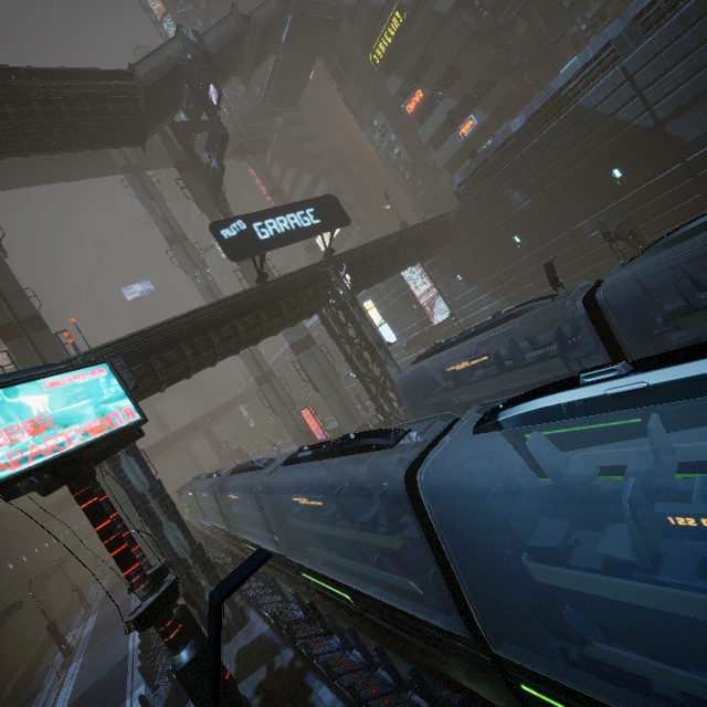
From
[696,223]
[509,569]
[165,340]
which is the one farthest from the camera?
[165,340]

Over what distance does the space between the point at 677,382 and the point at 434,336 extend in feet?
106

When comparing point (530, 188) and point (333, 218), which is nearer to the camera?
point (333, 218)

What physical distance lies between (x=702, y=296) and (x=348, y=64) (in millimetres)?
42386

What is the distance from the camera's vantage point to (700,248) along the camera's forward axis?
19.4 m

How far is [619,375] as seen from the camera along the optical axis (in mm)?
3535

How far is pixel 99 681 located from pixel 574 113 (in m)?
38.9

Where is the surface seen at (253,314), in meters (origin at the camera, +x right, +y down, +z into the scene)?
(-5.18, -2.03, 18.31)

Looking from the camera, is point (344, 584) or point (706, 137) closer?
point (344, 584)

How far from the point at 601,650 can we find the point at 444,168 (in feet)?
144

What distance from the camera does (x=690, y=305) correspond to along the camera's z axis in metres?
7.51

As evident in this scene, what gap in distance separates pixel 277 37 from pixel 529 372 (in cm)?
4521

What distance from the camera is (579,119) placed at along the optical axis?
805 inches

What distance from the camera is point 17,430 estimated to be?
544cm

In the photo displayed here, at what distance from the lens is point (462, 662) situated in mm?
6117

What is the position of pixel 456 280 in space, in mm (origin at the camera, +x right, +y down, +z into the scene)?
(8985, -6390, 30750)

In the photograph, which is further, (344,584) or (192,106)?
(192,106)

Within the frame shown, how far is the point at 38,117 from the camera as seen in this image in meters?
20.8

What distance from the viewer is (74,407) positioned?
622 cm

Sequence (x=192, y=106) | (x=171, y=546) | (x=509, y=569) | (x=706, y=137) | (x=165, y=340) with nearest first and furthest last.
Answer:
(x=509, y=569) → (x=171, y=546) → (x=165, y=340) → (x=706, y=137) → (x=192, y=106)

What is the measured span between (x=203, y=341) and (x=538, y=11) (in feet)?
127

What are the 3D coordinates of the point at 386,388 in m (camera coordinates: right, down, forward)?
(2.03, 2.17, 22.06)

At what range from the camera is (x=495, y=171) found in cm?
2517
